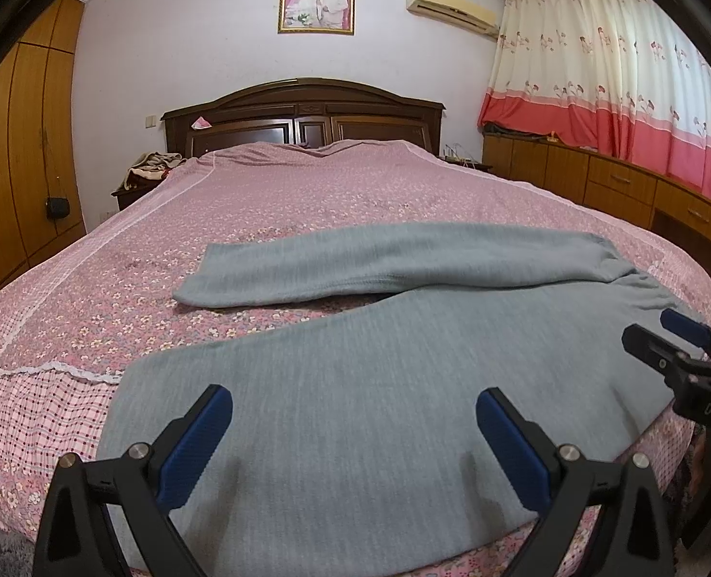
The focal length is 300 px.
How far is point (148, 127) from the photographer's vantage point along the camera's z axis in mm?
1520

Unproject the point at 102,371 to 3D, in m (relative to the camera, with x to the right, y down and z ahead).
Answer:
(-0.185, 0.058, 0.152)

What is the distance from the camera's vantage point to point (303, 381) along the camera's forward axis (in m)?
0.157

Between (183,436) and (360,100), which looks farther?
(360,100)

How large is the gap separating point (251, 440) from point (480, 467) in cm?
10.7

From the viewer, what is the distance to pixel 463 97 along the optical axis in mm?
1945

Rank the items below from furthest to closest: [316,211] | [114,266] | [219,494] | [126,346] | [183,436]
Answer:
[316,211]
[114,266]
[126,346]
[219,494]
[183,436]

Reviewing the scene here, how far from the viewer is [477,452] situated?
116 mm

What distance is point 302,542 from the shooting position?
0.080m

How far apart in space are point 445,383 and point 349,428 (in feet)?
0.200

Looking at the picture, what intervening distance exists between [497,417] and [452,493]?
42 mm

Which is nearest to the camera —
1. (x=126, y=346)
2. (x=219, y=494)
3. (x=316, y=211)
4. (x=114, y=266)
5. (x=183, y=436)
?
(x=183, y=436)

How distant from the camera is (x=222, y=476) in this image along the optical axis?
102 millimetres

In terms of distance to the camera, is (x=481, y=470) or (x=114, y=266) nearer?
(x=481, y=470)

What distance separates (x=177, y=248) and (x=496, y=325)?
387mm

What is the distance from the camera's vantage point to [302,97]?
1.715 meters

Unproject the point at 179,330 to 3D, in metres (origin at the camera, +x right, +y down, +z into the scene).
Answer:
(-0.137, 0.032, 0.202)

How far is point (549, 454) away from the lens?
0.062 metres

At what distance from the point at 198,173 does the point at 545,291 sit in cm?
151.2

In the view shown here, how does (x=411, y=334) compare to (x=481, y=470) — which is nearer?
(x=481, y=470)

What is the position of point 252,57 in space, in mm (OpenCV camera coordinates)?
(-697, -1602, 1501)

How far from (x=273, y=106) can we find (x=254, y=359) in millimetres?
2053

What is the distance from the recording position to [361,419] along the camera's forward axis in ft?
0.446
